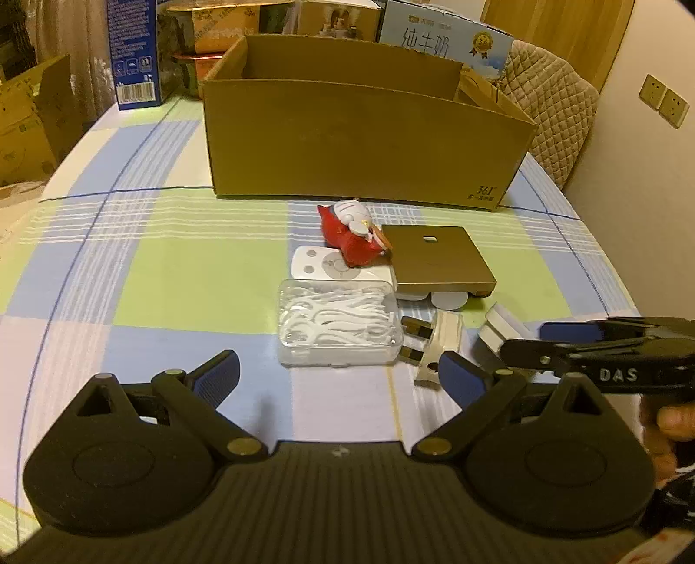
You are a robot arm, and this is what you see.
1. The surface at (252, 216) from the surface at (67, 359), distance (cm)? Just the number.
21.6
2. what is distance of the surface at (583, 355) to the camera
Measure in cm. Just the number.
13.0
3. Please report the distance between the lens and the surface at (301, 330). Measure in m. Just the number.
0.208
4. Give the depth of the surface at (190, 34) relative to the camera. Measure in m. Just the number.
0.346
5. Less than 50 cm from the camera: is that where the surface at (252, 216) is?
yes
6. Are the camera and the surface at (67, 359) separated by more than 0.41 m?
no
